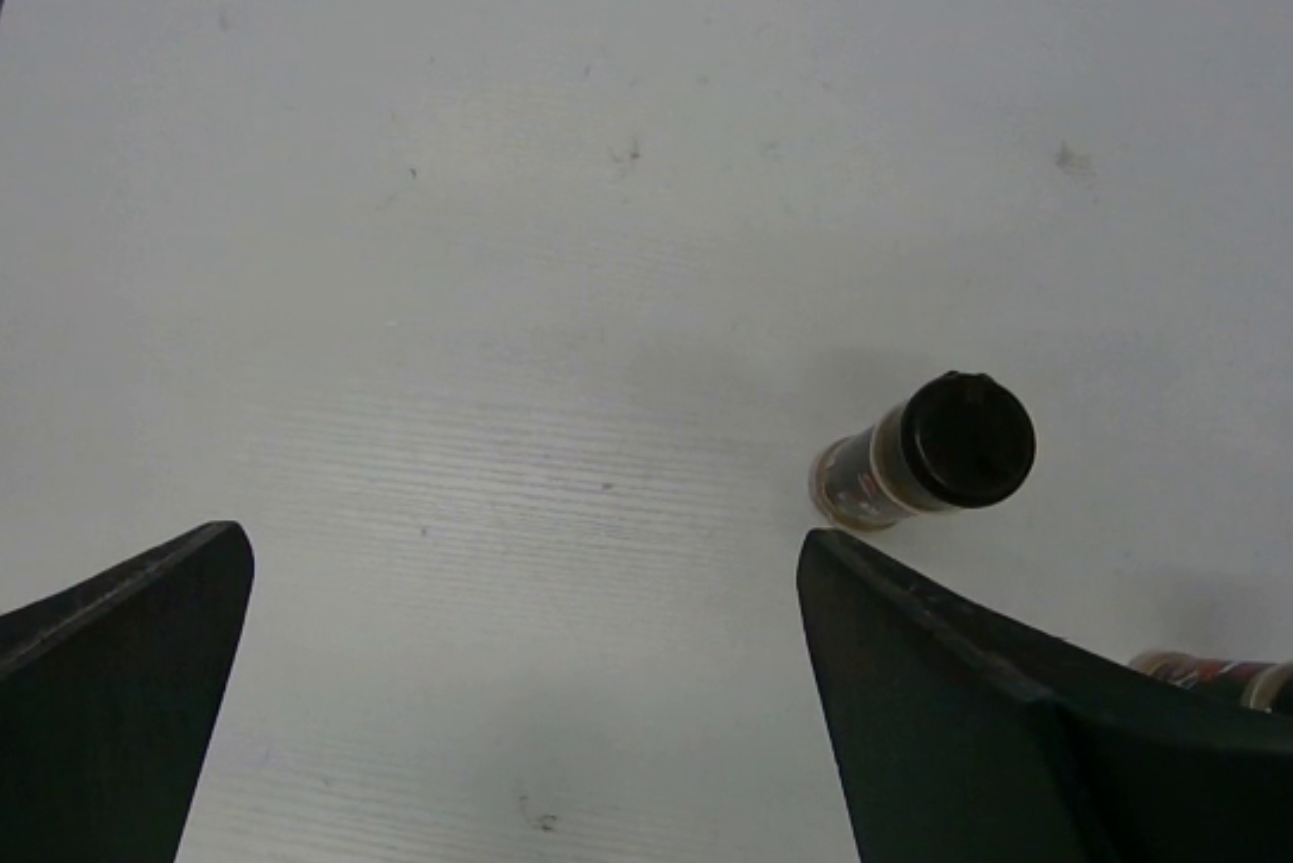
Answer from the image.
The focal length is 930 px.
[INFO] the black cap located at (966, 431) breadth: 39 millimeters
[INFO] range to the black cap located at (966, 431): 274 millimeters
